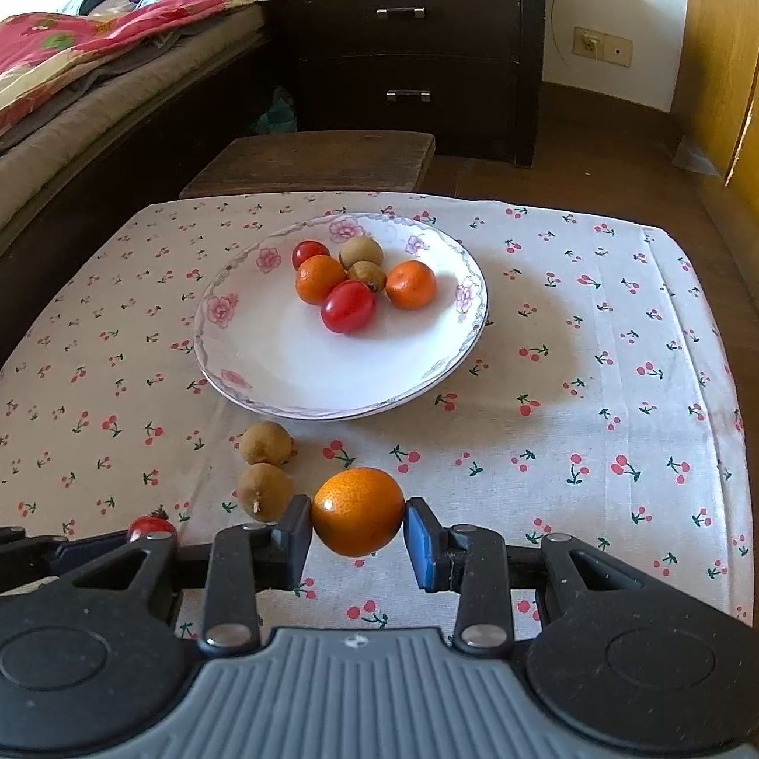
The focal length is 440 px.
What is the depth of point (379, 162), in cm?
41.7
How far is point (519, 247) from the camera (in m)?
0.317
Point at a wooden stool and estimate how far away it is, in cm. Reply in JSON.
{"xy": [350, 159], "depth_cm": 42.7}
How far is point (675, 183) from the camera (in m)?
0.792
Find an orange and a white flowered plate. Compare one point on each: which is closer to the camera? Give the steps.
Orange: pixel (359, 504), depth: about 13.1 cm
White flowered plate: pixel (265, 349), depth: about 28.0 cm
Depths: 13.1 < 28.0
Answer: orange
